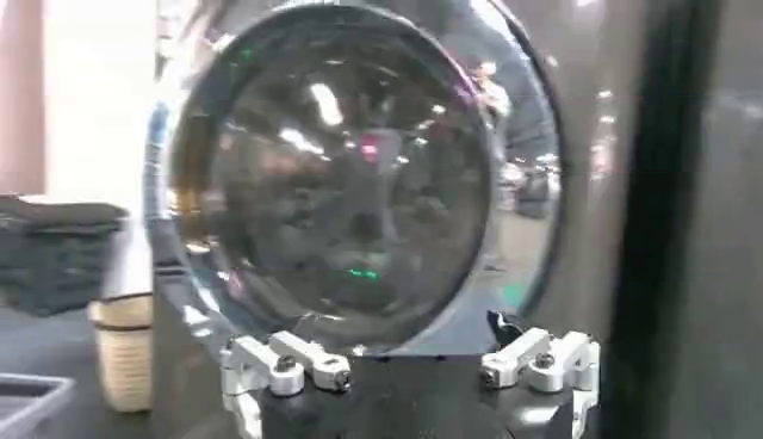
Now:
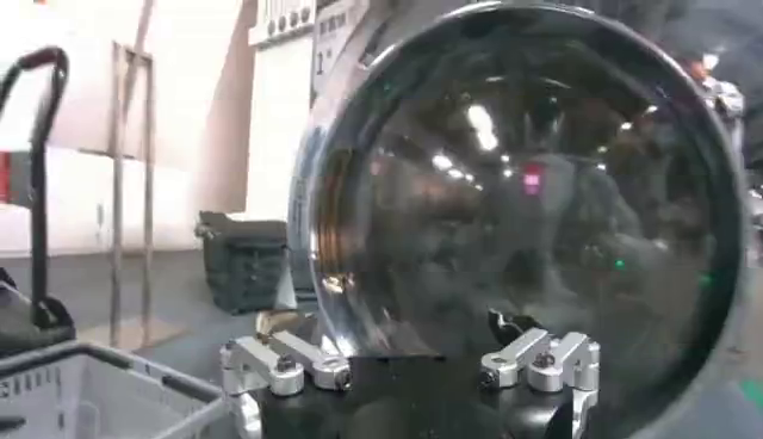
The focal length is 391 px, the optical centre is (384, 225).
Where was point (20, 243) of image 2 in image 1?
out of view
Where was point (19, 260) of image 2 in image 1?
out of view
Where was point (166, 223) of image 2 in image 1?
out of view
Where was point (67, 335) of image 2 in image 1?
out of view
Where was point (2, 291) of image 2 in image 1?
out of view
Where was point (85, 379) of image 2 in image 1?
out of view
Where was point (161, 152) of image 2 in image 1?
out of view
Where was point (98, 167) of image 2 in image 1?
out of view
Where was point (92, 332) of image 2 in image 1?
out of view
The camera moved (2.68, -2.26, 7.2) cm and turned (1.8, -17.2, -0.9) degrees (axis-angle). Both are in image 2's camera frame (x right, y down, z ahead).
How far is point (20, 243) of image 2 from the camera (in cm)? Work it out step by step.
Same point in image 1: out of view, so can't triangulate
Depth ≈ 244.5 cm
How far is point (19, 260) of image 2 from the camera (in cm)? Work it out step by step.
Same point in image 1: out of view, so can't triangulate
Depth ≈ 239.2 cm
